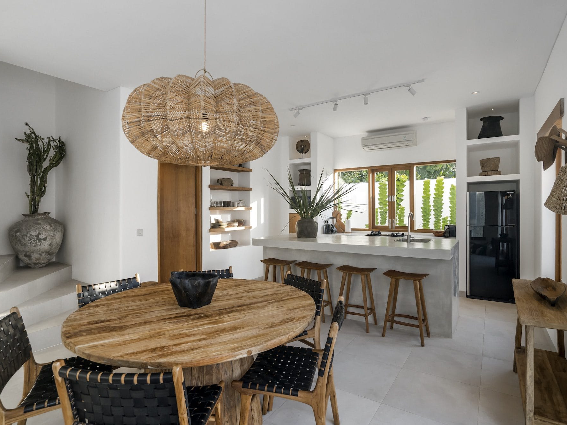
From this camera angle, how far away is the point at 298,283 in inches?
100

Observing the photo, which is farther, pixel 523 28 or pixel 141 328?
pixel 523 28

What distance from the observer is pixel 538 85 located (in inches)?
147

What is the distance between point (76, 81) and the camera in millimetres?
3566

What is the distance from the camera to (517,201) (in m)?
4.31

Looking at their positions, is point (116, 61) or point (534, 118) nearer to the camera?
point (116, 61)

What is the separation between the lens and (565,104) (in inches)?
100

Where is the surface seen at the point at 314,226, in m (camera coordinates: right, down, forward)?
(0.38, 0.17, 4.04)

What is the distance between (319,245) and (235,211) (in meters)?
2.63

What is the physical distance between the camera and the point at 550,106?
3100 millimetres

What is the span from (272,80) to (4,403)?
3.56m

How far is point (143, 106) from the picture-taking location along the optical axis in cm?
171

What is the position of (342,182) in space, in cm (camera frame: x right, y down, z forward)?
(119, -60, 662)

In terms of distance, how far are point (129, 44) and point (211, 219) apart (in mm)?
3102

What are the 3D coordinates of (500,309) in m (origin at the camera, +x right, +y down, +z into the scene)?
(2.71, 1.21, 4.06)

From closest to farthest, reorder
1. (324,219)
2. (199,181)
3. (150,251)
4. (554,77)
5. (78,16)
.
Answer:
(78,16) → (554,77) → (150,251) → (199,181) → (324,219)

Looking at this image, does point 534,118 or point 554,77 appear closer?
point 554,77

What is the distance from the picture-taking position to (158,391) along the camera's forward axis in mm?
1074

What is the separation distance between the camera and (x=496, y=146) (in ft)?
15.6

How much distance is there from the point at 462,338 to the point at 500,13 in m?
2.81

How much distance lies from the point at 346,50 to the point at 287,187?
379 centimetres

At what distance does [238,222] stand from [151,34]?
3.51m

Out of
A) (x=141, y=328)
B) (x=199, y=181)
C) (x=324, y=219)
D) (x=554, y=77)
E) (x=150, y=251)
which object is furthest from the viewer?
(x=324, y=219)
